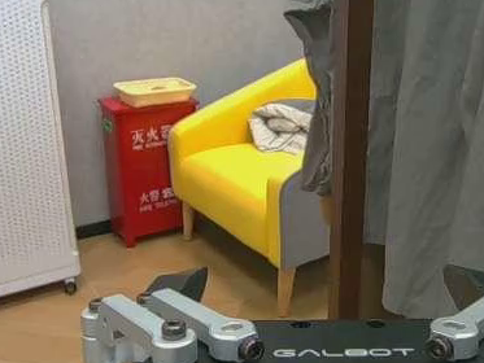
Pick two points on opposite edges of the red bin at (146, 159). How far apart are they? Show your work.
Physical size: about 52.1 cm
Opposite edges: (144, 235), (148, 107)
Size in pixels = sqrt((148 - 144)^2 + (235 - 107)^2) = 128 px
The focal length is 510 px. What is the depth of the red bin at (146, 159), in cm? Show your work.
Distance = focal length * physical size / size in pixels = 510 * 52.1 / 128 = 207.6 cm
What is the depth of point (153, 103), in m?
1.95
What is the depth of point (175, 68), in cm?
218.3
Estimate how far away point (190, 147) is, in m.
1.96
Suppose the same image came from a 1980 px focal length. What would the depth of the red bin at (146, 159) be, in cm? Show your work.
Distance = focal length * physical size / size in pixels = 1980 * 52.1 / 128 = 805.9 cm
